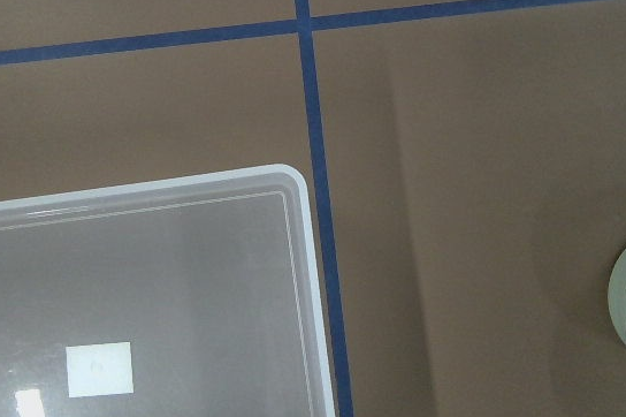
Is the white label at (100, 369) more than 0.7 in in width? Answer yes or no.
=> Yes.
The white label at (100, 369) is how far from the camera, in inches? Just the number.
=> 14.6
